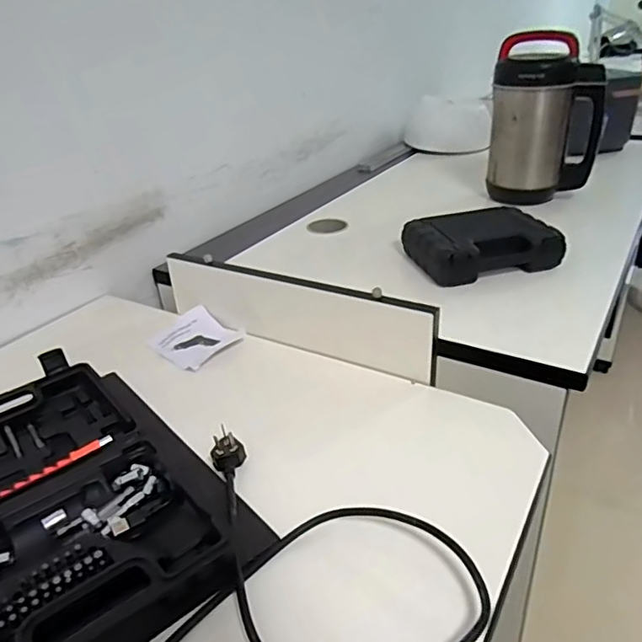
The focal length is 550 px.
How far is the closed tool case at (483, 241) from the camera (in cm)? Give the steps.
Edge pixels: (409, 257), (562, 233)
Actual size ≈ 24.1 cm
Apparent size = √((562 - 409)² + (257 - 233)²) = 155 px
Depth = focal length × actual size / apparent size = 550 × 24.1 / 155 = 85.5 cm
